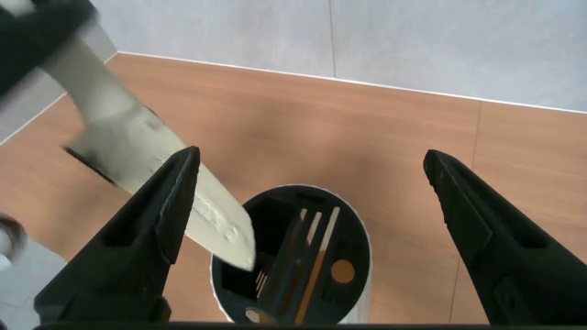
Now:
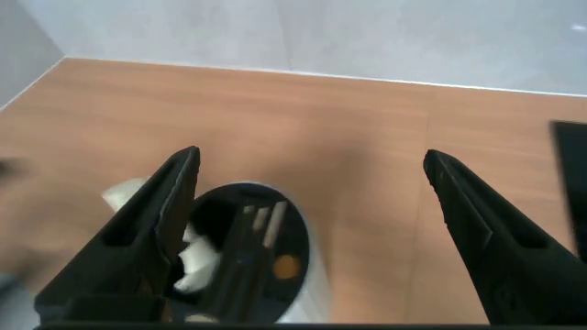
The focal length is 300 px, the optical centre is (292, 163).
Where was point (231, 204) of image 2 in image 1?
[289, 206]
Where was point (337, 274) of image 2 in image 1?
[376, 284]
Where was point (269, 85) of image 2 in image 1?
[311, 90]
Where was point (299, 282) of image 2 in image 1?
[360, 289]
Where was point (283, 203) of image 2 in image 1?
[341, 208]
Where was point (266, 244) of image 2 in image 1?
[323, 247]
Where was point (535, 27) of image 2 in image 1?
out of view
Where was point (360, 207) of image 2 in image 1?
[402, 219]
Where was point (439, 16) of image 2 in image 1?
[497, 31]
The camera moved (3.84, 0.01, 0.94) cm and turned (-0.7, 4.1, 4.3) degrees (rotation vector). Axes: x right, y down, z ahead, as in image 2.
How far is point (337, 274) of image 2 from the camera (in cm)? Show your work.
Same point in image 1: (376, 284)
Lens distortion: small
Corrected for the turn = (376, 284) rotated by (0.7, -4.1, -4.3) degrees = (361, 272)
Disparity in x = 361 - 337 = 24 px
Pixels from centre = 361 - 292 = 69 px
Depth = (focal length × move right - pixels from centre × move ahead) / disparity = (300 × 3.84 - 69 × 0.94) / 24 = (1152 - 64.86) / 24 = 1087.14 / 24 = 45.3 cm
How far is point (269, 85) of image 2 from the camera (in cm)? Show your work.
Same point in image 1: (311, 90)
Lens distortion: small
Corrected for the turn = (311, 90) rotated by (0.7, -4.1, -4.3) degrees = (284, 86)
Disparity in x = 284 - 269 = 15 px
Pixels from centre = 284 - 292 = -8 px
Depth = (focal length × move right - pixels from centre × move ahead) / disparity = (300 × 3.84 - (-8) × 0.94) / 15 = (1152 - (-7.52)) / 15 = 1159.52 / 15 = 77.3 cm
